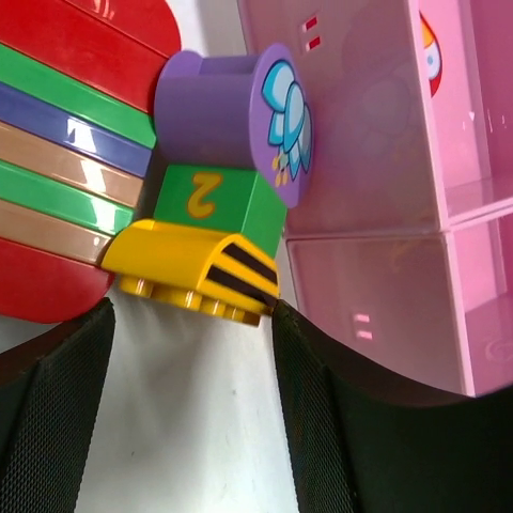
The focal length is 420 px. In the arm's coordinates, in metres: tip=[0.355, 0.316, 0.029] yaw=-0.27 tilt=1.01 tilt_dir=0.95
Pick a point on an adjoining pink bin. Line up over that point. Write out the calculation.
Adjoining pink bin: pixel (418, 235)
Where the gripper would land: (191, 309)
Offset right in the picture ≈ 0.053 m
Offset up in the picture ≈ 0.025 m
Picture right, in the arm's axes = (cos(yaw), sin(yaw)) = (cos(-0.27), sin(-0.27)) = (0.964, -0.267)
Picture up, in the arm's axes = (-sin(yaw), cos(yaw)) = (0.267, 0.964)
Move = offset right · picture right + offset up · picture up = 0.053 · (0.964, -0.267) + 0.025 · (0.267, 0.964) = (0.058, 0.010) m
New position = tip + move = (0.355, 0.316) + (0.058, 0.010) = (0.413, 0.326) m
Length of the move = √(0.058² + 0.010²) = 0.059 m
Lined up before the move (within 0.02 m)? 0.059 ≥ 0.02, so no
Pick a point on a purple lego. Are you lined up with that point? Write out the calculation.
Purple lego: pixel (226, 111)
Where the gripper would land: (191, 309)
Offset right in the picture ≈ -0.007 m (measured in the arm's xy plane; from this camera angle, the point appears right of the landing spot)
Offset up in the picture ≈ 0.057 m
Picture right, in the arm's axes = (cos(yaw), sin(yaw)) = (cos(-0.27), sin(-0.27)) = (0.964, -0.267)
Picture up, in the arm's axes = (-sin(yaw), cos(yaw)) = (0.267, 0.964)
Move = offset right · picture right + offset up · picture up = -0.007 · (0.964, -0.267) + 0.057 · (0.267, 0.964) = (0.008, 0.057) m
New position = tip + move = (0.355, 0.316) + (0.008, 0.057) = (0.363, 0.373) m
Length of the move = √(0.008² + 0.057²) = 0.058 m
Lined up (within 0.02 m)? 0.058 ≥ 0.02, so no
